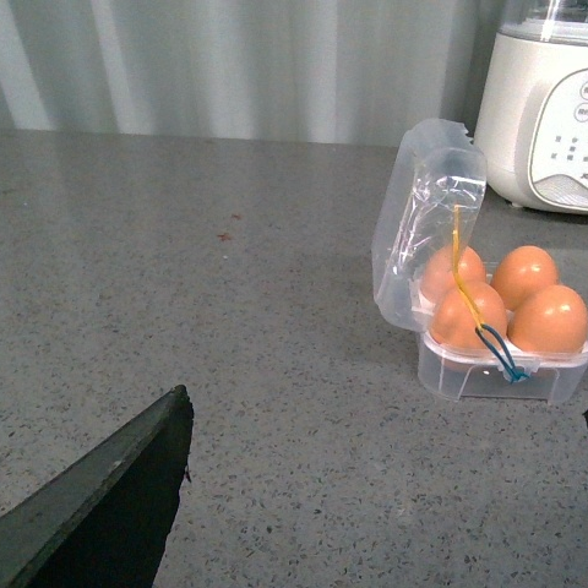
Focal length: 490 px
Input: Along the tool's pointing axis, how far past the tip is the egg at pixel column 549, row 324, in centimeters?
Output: ~13.9 cm.
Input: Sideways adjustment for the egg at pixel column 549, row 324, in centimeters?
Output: Right: 9.9 cm.
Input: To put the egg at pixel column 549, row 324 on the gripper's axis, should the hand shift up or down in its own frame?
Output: Down.
